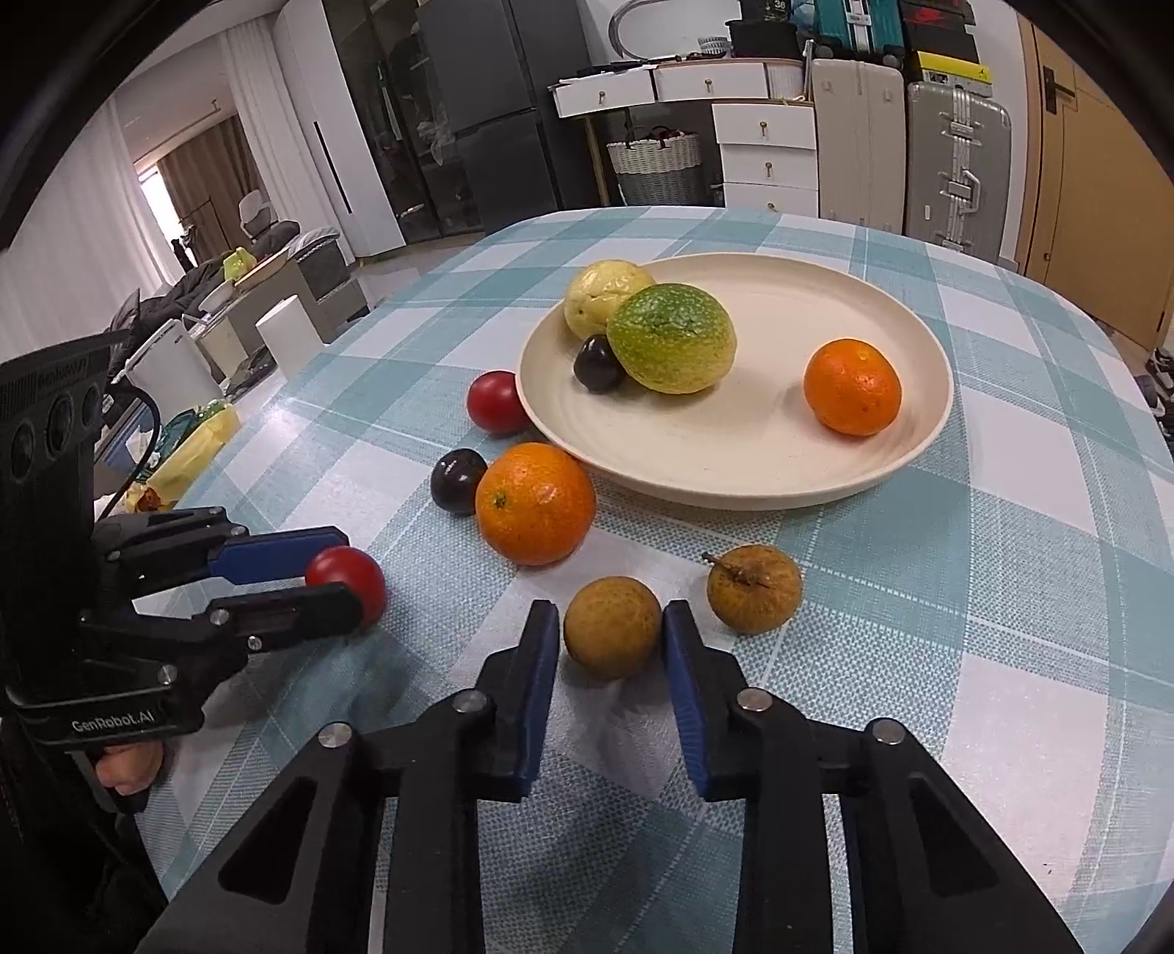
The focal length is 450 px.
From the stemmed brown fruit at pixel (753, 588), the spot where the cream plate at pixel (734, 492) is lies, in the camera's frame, 0.2 cm left, 2.5 cm up and 1.3 cm forward.
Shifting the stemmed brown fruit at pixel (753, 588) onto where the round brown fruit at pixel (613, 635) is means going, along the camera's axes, 3.6 cm left, 1.1 cm down and 0.2 cm back.
